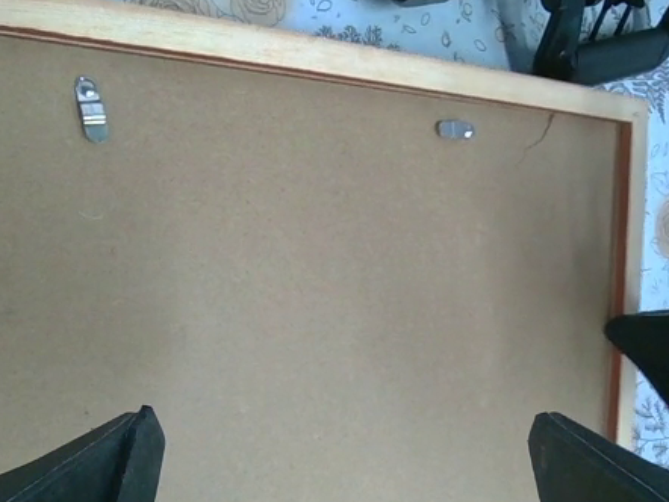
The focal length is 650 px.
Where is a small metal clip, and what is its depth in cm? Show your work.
Location: (85, 88)
Edge pixels: (83, 78), (99, 141)
Apparent span = √((99 - 83)² + (141 - 78)²) = 65 px
Actual span ≈ 2.3 cm
Depth = focal length · actual span / apparent span = 650 · 2.3 / 65 = 23.0 cm
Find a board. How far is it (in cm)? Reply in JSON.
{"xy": [295, 271], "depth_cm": 29.2}
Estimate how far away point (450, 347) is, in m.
0.345
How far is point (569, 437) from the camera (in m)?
0.124
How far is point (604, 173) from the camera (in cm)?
39.6
